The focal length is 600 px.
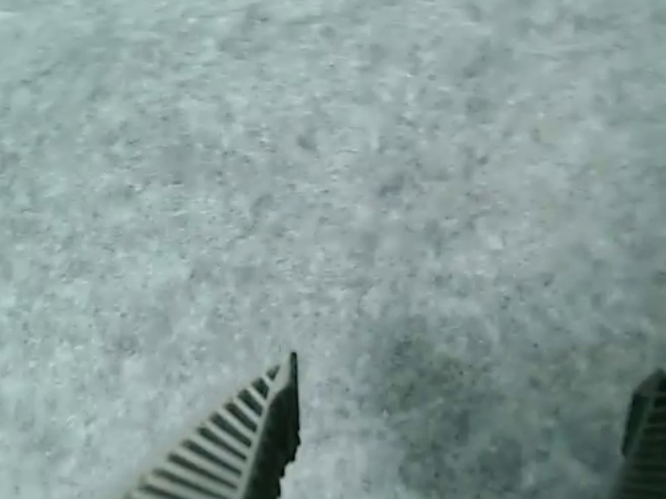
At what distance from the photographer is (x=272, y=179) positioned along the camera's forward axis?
0.147 metres

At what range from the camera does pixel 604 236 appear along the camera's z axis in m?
0.131

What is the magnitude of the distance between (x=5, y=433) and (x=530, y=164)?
5.52 inches

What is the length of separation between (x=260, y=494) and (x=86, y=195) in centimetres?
9.4

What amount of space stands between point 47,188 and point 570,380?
0.440ft

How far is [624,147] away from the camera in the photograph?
5.24 inches

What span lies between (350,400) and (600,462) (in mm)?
55

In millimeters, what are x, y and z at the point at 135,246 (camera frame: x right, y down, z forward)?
(-48, -1, 149)

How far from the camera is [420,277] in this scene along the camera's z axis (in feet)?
0.449

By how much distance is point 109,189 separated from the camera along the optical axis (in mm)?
153

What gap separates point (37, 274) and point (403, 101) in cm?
10.0

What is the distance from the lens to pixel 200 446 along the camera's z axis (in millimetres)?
96

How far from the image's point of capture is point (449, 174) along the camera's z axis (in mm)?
139

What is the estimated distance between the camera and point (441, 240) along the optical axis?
13.7cm

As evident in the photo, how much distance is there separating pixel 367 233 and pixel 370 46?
0.046 metres

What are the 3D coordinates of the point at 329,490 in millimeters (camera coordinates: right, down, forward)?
(-1, 54, 133)

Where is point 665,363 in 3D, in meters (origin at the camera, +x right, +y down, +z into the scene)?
(0.071, 0.024, 0.125)

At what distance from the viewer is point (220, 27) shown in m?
0.157
